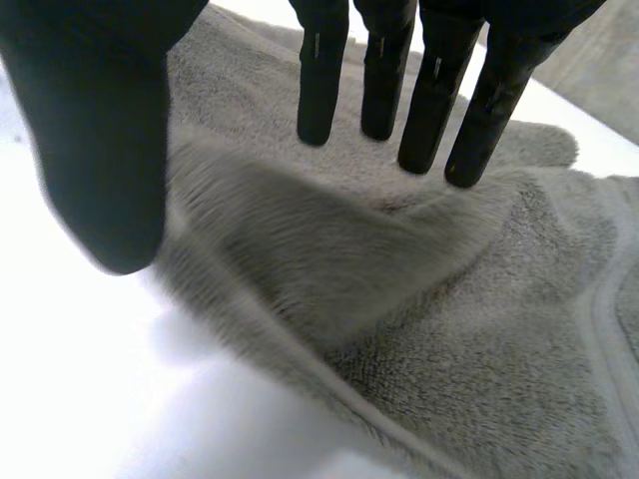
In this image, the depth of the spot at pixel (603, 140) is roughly 20.2 inches.
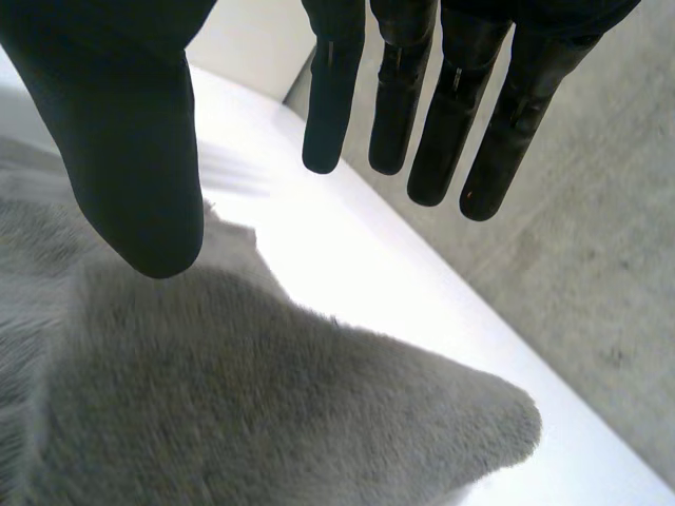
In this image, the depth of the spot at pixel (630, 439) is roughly 20.7 inches.
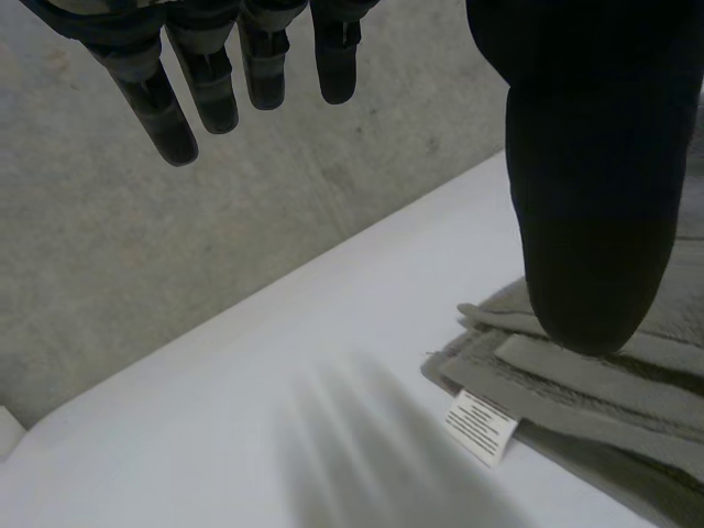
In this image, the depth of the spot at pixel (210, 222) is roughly 26.4 inches.
